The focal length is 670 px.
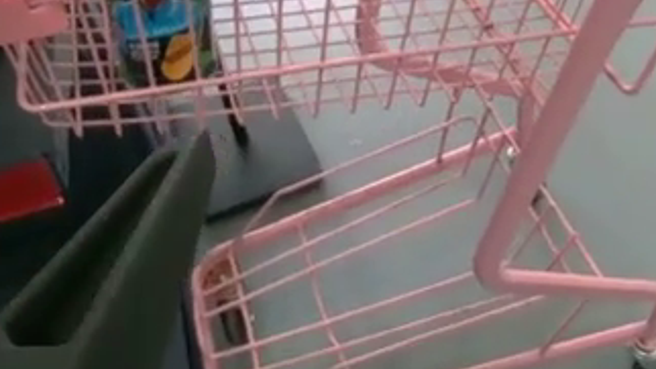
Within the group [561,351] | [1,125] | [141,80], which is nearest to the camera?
[141,80]

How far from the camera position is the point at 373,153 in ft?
4.23

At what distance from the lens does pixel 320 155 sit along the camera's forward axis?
1.31 metres

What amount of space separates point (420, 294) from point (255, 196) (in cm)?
36.3

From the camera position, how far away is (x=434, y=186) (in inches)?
46.67

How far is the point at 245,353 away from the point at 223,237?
0.887 feet

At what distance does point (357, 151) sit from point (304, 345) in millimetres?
432

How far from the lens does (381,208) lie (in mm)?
1149

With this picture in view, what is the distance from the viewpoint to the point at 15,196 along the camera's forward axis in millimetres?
601

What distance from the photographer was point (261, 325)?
104.6 cm

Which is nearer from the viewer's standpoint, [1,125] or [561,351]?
[1,125]

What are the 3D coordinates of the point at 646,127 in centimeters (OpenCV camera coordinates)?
(63.9, -11.3, 126.5)

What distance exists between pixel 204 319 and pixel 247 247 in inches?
6.47

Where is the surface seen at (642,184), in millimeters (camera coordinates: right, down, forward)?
(588, 1, 1181)

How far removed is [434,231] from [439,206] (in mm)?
53

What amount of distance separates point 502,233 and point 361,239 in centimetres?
58.5

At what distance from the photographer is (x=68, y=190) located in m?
0.63

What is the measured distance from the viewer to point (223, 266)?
1.02 m

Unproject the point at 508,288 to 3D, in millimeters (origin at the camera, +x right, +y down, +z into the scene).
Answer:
(180, 103, 645)

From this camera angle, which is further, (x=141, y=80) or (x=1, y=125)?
(x=1, y=125)

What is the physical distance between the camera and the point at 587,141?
1251 millimetres

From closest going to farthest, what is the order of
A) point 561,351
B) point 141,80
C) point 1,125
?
point 141,80, point 1,125, point 561,351
